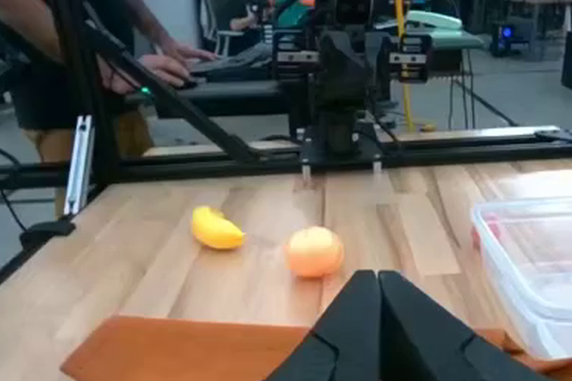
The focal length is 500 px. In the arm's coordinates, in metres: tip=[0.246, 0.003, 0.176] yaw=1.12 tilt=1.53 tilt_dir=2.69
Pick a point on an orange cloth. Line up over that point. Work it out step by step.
Orange cloth: pixel (144, 355)
Where the gripper would land: below the picture
Offset right in the picture ~ -0.166 m
Offset up in the picture ~ 0.207 m
Picture right, in the arm's axes = (cos(yaw), sin(yaw)) = (cos(1.12), sin(1.12)) = (0.436, 0.900)
Picture up, in the arm's axes = (-sin(yaw), cos(yaw)) = (-0.900, 0.436)
Move = offset right * picture right + offset up * picture up = -0.166 * (0.436, 0.900) + 0.207 * (-0.900, 0.436) = (-0.259, -0.059) m
Goal = tip + move = (0.246, 0.003) + (-0.259, -0.059) = (-0.013, -0.056) m
Distance to move = sqrt((-0.259)**2 + (-0.059)**2) = 0.266 m
Lined up to begin with (within 0.02 m)? 0.266 >= 0.02, so no
